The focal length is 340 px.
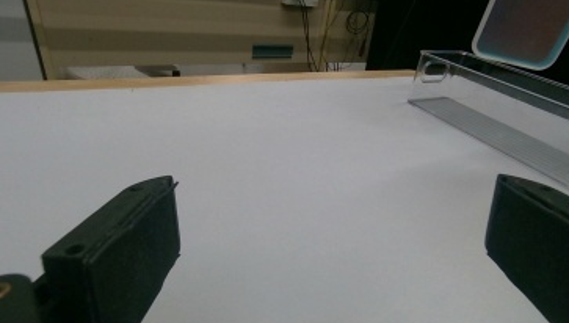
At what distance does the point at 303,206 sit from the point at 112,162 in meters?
0.156

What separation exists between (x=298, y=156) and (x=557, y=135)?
271mm

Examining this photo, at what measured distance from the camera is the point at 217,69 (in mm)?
1536

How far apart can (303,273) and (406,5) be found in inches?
51.95

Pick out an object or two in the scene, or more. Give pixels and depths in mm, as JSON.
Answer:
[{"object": "case", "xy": [533, 19], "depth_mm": 266}]

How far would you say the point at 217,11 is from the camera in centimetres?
140.7

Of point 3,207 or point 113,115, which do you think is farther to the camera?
point 113,115

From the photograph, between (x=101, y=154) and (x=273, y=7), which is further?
(x=273, y=7)

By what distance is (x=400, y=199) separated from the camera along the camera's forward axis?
0.277 m

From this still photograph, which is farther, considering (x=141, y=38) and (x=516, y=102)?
(x=141, y=38)

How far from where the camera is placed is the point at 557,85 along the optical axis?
40.1 centimetres

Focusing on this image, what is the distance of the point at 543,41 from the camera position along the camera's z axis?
0.877ft

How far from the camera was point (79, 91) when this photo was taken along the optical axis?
377 mm

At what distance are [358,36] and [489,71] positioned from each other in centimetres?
137.3

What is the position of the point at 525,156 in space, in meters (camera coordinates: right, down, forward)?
(0.271, -0.006, 0.370)

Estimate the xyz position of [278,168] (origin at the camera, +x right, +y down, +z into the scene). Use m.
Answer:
(-0.005, 0.006, 0.296)

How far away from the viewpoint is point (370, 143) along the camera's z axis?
36.1 cm

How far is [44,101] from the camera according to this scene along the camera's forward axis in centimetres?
34.7
